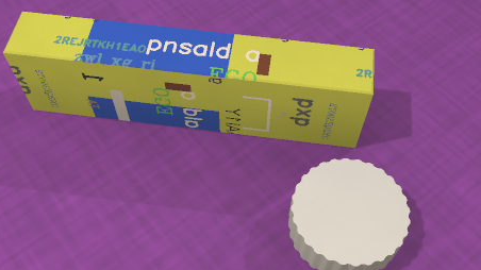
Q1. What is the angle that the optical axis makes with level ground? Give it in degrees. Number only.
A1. 57

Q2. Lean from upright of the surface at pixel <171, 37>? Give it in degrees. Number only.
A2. 90

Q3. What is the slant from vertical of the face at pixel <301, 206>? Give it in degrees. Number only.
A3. 90

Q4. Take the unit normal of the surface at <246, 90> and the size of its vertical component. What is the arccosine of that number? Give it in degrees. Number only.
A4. 90

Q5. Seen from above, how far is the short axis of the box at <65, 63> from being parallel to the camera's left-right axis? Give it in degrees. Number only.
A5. 82

